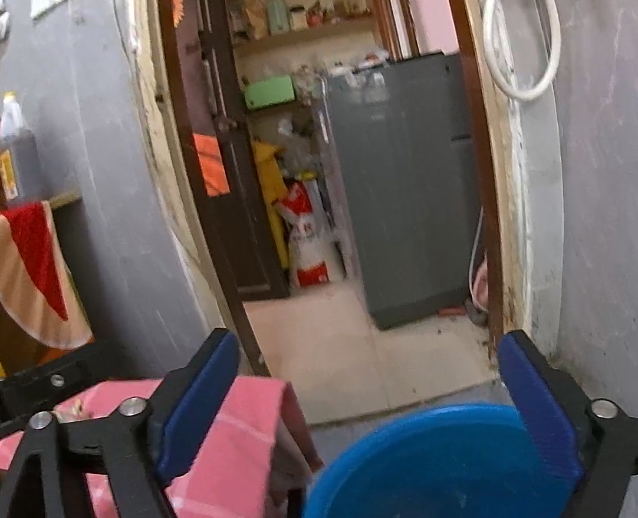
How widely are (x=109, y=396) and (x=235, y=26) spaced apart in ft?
5.862

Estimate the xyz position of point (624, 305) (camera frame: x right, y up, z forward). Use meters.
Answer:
(0.550, -0.100, 0.485)

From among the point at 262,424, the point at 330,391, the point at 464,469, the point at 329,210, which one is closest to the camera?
the point at 262,424

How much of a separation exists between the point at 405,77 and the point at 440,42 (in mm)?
458

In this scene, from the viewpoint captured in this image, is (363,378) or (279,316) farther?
(279,316)

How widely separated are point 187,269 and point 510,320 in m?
0.745

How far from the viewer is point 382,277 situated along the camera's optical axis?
1096mm

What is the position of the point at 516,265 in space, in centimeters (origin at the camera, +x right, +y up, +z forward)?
(43.7, -2.0, 72.0)

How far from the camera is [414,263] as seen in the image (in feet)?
3.558

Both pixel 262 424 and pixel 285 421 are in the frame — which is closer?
pixel 262 424

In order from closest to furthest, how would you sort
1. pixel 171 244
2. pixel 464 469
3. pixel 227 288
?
pixel 464 469, pixel 171 244, pixel 227 288

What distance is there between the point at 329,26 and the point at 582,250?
1599 mm

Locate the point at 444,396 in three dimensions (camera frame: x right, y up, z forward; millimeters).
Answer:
(307, -355, 835)

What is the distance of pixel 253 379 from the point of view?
0.345 meters

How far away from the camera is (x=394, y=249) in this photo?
3.494 ft

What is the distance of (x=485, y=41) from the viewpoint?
0.439m

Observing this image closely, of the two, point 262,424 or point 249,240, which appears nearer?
point 262,424

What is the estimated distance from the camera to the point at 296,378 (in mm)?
1061

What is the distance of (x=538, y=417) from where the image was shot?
0.260 feet

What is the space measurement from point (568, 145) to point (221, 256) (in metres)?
0.786

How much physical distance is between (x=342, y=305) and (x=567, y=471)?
1.353 meters

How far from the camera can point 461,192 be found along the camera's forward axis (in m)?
1.012

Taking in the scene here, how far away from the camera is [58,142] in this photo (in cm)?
60.4
